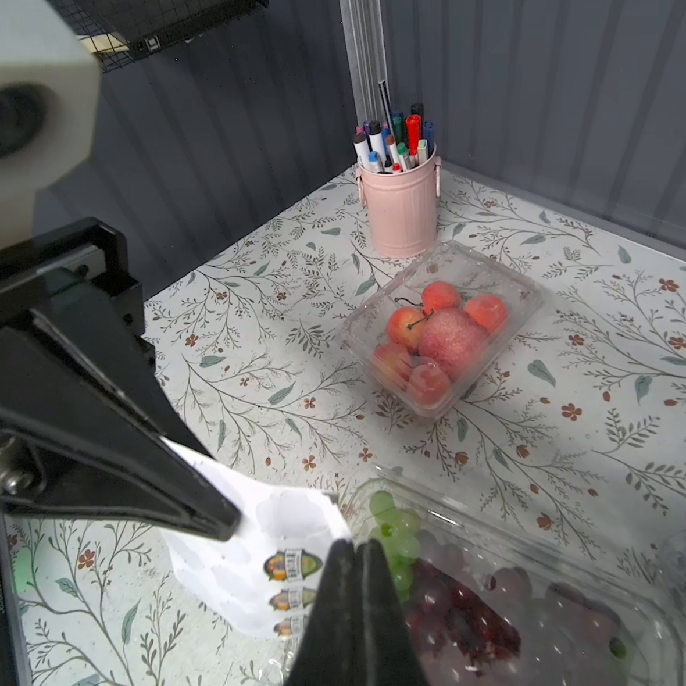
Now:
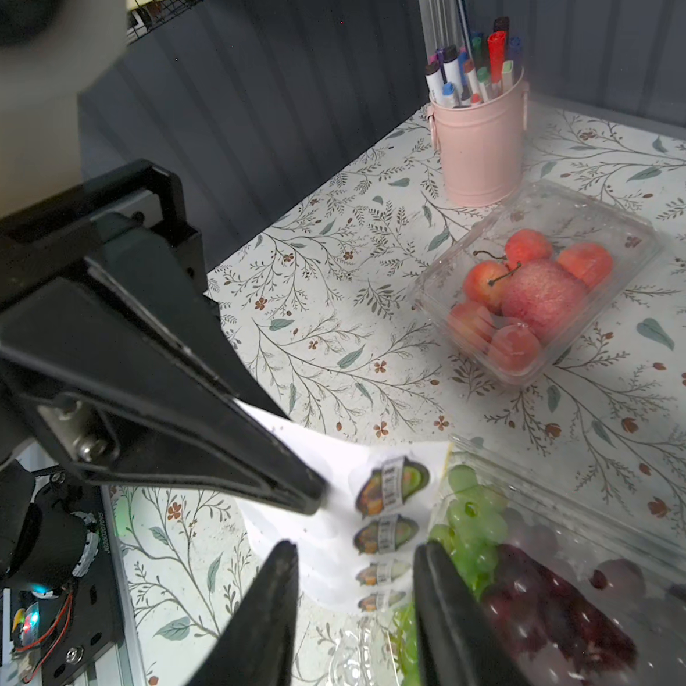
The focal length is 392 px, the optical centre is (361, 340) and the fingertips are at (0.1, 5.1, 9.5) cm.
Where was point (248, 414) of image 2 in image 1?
[173, 451]
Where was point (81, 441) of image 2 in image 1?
[7, 475]
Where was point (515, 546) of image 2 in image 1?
[427, 562]
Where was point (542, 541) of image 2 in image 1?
[451, 558]
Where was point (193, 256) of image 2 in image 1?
[132, 303]
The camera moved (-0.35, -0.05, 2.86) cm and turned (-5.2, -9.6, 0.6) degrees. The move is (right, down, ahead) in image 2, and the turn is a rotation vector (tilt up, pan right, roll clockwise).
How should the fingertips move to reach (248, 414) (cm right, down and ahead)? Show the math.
Same point in image 1: (173, 451)
Lens distortion: small, but non-square pixels can throw off triangulation
Estimated depth ≈ 9.4 cm
Right of the camera = (x − centre x) × depth ÷ focal length = (248 − 361) × 9.4 ÷ 392 = -2.7 cm
Down from the camera = (y − centre y) × depth ÷ focal length = (414 − 340) × 9.4 ÷ 392 = 1.8 cm
From the fingertips = (right, down, depth) − fingertips = (-2.7, 1.8, 9.4) − (0.1, 5.1, 9.5) = (-2.8, -3.3, -0.1) cm
Is that point where the fingertips would close? no
